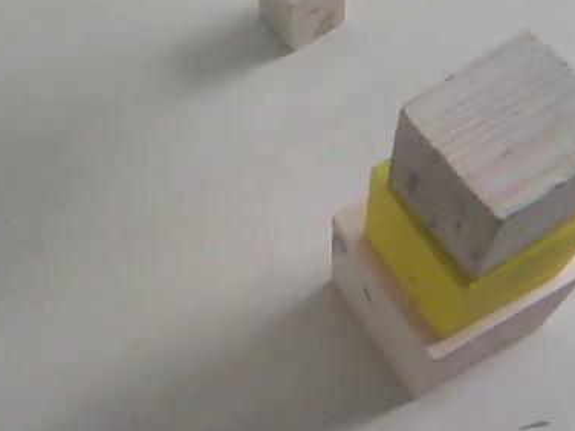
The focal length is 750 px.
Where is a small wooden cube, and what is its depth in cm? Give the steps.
Position in the image: (302, 2)
Endpoints: (260, 10), (344, 10)
Size in pixels = 344 - 260 = 84 px
Actual size ≈ 5.3 cm
Depth = focal length × actual size / size in pixels = 750 × 5.3 / 84 = 47.3 cm
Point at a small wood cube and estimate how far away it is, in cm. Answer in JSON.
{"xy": [508, 147], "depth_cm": 22.8}
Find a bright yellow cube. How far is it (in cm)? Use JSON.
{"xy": [454, 300], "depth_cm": 27.8}
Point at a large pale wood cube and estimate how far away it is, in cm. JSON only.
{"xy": [424, 359], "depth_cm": 33.5}
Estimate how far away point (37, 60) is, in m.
0.51
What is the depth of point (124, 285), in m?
0.44
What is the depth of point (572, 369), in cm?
38.9
